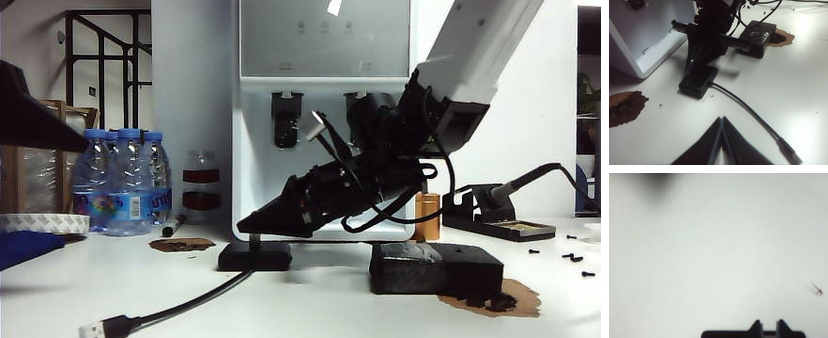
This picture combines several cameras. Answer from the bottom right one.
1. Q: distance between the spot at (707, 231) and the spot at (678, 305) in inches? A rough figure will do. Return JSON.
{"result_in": 3}
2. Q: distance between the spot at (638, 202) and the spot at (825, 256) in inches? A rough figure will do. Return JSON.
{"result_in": 6}
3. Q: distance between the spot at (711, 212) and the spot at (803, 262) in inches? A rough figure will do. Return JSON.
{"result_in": 3}
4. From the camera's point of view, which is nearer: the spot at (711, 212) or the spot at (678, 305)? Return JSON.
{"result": "spot at (678, 305)"}
